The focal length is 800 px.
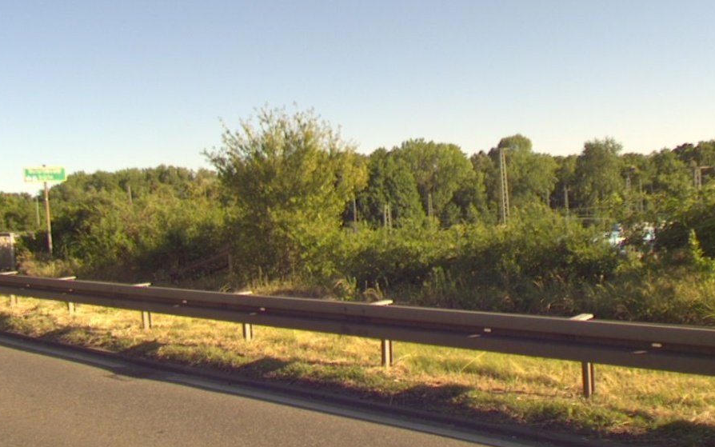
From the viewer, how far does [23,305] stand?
1297cm

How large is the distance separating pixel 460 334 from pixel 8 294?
27.0 feet

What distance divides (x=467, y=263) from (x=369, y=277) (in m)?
1.81

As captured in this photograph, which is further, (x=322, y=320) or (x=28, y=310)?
(x=28, y=310)

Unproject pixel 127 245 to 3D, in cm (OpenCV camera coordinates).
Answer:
(-489, 47, 1679)

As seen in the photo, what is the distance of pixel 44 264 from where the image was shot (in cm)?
1903

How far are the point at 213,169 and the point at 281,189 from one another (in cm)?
176

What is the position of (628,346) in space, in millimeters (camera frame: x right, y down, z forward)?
(1867, 826, 5577)

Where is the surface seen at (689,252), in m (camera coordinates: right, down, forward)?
(4.02, 0.34, 9.82)

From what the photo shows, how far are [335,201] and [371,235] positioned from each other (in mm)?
946

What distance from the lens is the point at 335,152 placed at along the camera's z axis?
13.5 metres

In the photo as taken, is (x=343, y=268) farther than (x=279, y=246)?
No

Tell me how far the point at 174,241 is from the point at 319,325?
28.2 feet

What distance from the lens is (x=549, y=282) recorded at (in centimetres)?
1066

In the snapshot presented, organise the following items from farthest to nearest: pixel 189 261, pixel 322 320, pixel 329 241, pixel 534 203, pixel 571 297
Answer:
pixel 189 261, pixel 329 241, pixel 534 203, pixel 571 297, pixel 322 320

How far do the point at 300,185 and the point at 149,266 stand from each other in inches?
175

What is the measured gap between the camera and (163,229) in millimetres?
17469

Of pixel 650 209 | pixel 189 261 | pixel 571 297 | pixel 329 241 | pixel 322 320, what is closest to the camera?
pixel 322 320

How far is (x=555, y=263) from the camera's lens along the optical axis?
1078 cm

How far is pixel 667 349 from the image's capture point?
5.45 m

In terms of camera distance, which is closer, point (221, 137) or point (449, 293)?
point (449, 293)

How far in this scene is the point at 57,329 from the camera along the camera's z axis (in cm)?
1062

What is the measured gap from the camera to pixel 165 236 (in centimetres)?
1678
